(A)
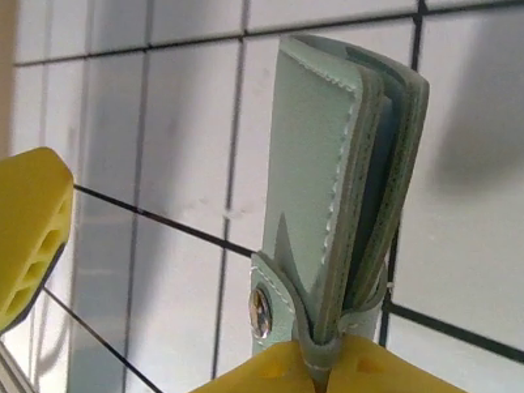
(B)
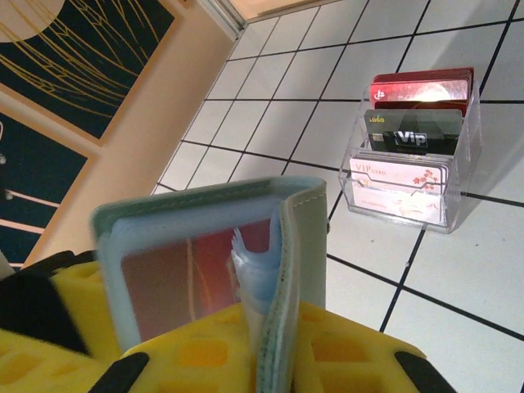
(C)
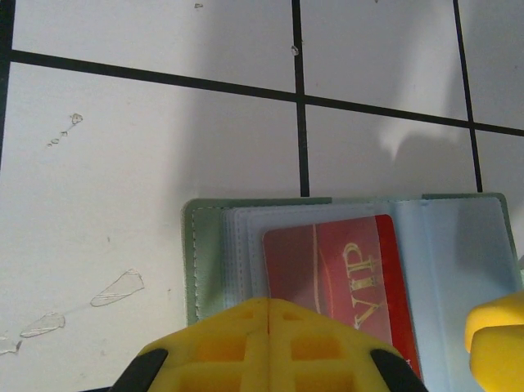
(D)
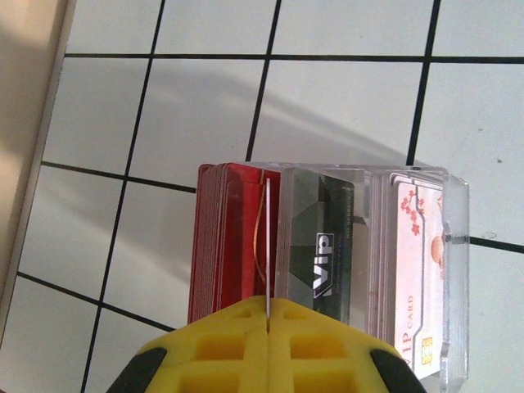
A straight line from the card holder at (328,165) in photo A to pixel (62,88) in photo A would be forty-one centimetres long.
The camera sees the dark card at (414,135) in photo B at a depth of twenty-nine centimetres.
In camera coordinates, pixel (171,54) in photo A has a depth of thirty centimetres.
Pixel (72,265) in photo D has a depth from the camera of twenty-six centimetres.
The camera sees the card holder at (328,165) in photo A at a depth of seven centimetres.
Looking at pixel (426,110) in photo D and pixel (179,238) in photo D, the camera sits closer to pixel (426,110) in photo D.
